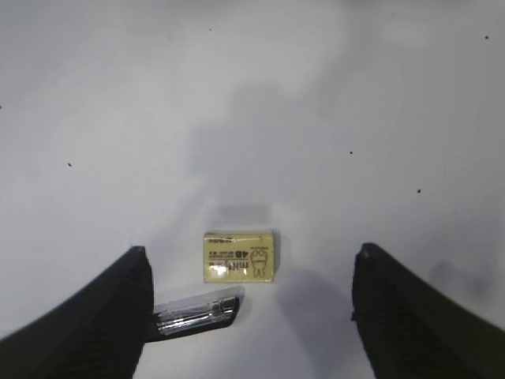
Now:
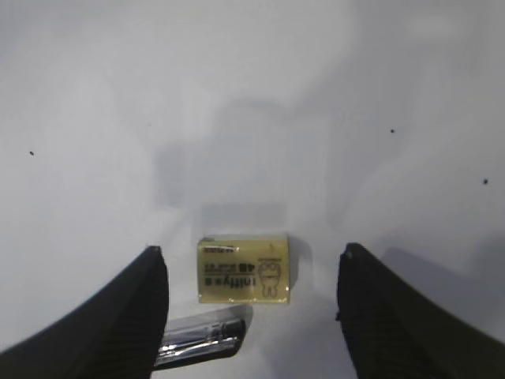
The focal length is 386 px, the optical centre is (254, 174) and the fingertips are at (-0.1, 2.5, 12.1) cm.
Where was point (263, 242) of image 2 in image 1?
[254, 234]
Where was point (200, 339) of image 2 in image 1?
[204, 313]
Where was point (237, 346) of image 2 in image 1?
[233, 317]
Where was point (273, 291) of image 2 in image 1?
[261, 272]
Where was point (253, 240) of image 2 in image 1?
[246, 233]
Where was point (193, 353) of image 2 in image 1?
[198, 323]
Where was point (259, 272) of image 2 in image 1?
[251, 257]
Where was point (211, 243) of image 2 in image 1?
[214, 236]
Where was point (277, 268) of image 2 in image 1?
[264, 254]
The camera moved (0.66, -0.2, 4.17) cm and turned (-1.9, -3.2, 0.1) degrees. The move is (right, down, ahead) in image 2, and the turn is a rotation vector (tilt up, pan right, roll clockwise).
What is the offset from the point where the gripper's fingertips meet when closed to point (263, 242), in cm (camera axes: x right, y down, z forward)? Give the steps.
In image 1: (254, 234)
Lens distortion: small
With the camera's turn undone = (254, 234) rotated by (1.9, 3.2, -0.1) degrees = (276, 221)
Parallax in y = 221 - 242 = -21 px
Pixels from centre = 221 - 174 = 47 px
Depth = (focal length * move down - pixels from centre * move ahead) / parallax = (386 * (-0.2) - 47 * 4.17) / (-21) = (-77.2 - 195.99) / (-21) = -273.19 / (-21) = 13.0 cm
Right of the camera = (x - centre x) * depth / focal length = (263 - 254) * 13.0 / 386 = 0.3 cm
Down from the camera = (y - centre y) * depth / focal length = (242 - 174) * 13.0 / 386 = 2.3 cm
Offset = (right, down, depth) - fingertips = (0.3, 2.3, 13.0) - (-0.1, 2.5, 12.1) = (0.4, -0.2, 0.9) cm
Between the fingers? maybe
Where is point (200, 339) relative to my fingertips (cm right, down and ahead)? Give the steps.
In image 1: (204, 313)
Lens distortion: small
With the camera's turn undone = (204, 313) rotated by (1.9, 3.2, -0.1) degrees = (226, 298)
Parallax in y = 298 - 339 = -41 px
Pixels from centre = 298 - 174 = 124 px
Depth = (focal length * move down - pixels from centre * move ahead) / parallax = (386 * (-0.2) - 124 * 4.17) / (-41) = (-77.2 - 517.08) / (-41) = -594.28 / (-41) = 14.5 cm
Right of the camera = (x - centre x) * depth / focal length = (200 - 254) * 14.5 / 386 = -2.0 cm
Down from the camera = (y - centre y) * depth / focal length = (339 - 174) * 14.5 / 386 = 6.2 cm
Offset = (right, down, depth) - fingertips = (-2.0, 6.2, 14.5) - (-0.1, 2.5, 12.1) = (-1.9, 3.7, 2.4) cm
Between the fingers? no
